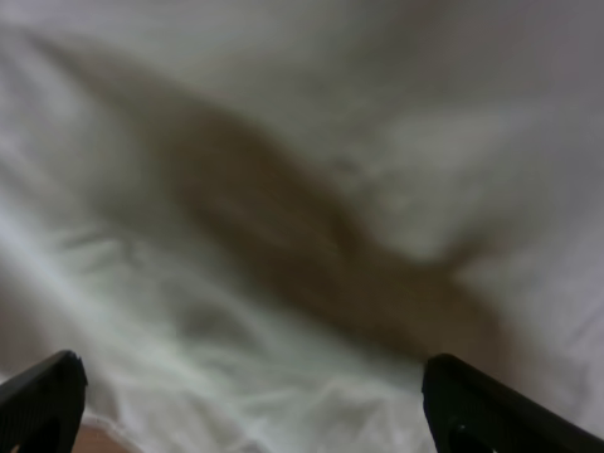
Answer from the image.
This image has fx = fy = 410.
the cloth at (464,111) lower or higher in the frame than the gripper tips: higher
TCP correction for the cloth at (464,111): 5 centimetres right and 6 centimetres up
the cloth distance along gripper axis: 3 centimetres
